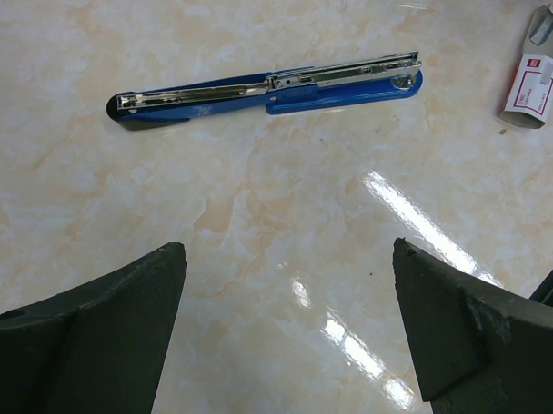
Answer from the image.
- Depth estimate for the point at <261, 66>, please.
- About 0.345 meters.
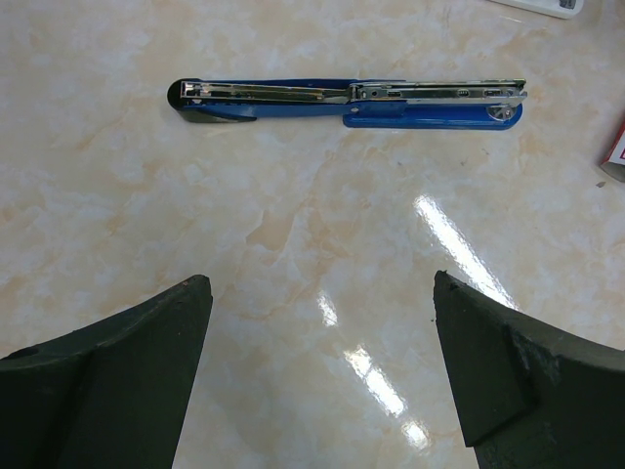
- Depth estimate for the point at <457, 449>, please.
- About 0.284 meters.
